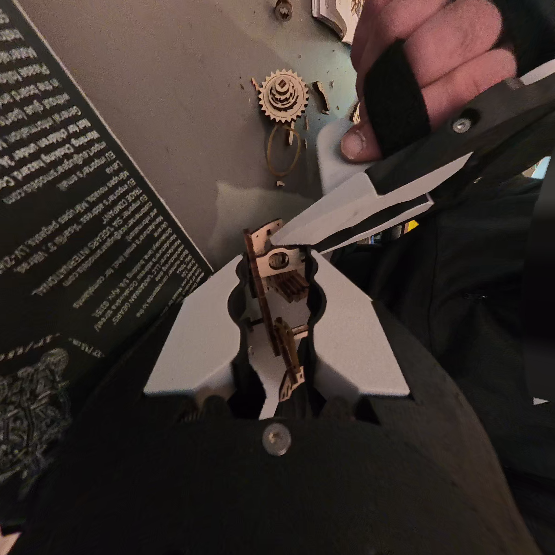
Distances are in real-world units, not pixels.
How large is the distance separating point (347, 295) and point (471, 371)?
0.27 metres

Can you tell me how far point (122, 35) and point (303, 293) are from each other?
144mm

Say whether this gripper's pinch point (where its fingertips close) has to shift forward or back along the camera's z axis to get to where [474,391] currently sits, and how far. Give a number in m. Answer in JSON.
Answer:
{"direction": "forward", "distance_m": 0.106}

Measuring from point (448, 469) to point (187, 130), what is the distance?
16.1cm

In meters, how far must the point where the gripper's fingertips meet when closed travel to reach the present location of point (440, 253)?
0.25

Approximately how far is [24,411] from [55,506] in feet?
0.11

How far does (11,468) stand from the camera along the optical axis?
62mm

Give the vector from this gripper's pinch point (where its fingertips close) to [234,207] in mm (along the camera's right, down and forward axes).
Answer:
(-30, -33, 12)

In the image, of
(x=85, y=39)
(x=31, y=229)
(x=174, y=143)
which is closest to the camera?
(x=31, y=229)

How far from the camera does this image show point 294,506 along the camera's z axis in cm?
4.1

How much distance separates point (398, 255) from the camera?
0.34 m

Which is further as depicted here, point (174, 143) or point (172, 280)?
point (174, 143)

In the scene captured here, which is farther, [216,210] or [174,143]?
[216,210]

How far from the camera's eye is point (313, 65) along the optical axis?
8.90 inches

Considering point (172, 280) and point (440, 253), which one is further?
point (440, 253)

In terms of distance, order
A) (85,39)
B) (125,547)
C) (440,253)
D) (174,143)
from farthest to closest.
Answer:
(440,253) > (174,143) > (85,39) > (125,547)

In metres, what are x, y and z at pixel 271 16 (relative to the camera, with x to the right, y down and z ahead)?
(-0.004, -0.183, 0.163)

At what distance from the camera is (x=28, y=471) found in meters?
0.07

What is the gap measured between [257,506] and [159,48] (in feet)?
0.54

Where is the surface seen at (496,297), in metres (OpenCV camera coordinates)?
(0.245, 0.022, 0.261)

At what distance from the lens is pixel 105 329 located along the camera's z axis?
0.08m

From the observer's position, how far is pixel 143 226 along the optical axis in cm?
8.4

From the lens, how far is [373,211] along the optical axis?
127 mm

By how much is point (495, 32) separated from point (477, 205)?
275 mm

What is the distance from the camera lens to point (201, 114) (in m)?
0.13

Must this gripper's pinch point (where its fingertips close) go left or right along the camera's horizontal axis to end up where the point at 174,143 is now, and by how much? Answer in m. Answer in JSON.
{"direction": "left", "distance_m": 0.052}

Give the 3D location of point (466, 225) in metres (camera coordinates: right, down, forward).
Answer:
(0.241, -0.067, 0.296)
